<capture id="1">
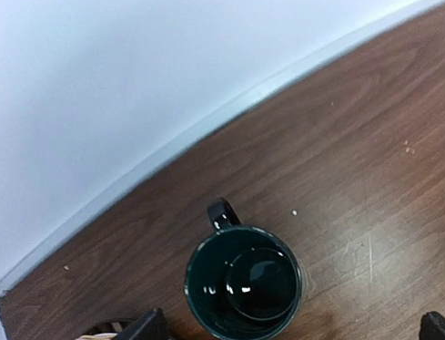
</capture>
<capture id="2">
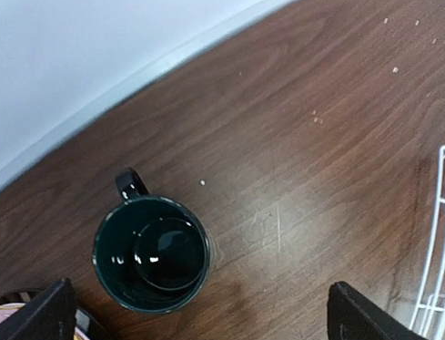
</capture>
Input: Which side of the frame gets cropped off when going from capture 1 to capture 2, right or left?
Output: Left
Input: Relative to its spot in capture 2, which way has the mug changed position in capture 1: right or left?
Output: Right
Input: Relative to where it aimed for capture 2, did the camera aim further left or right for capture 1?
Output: Left
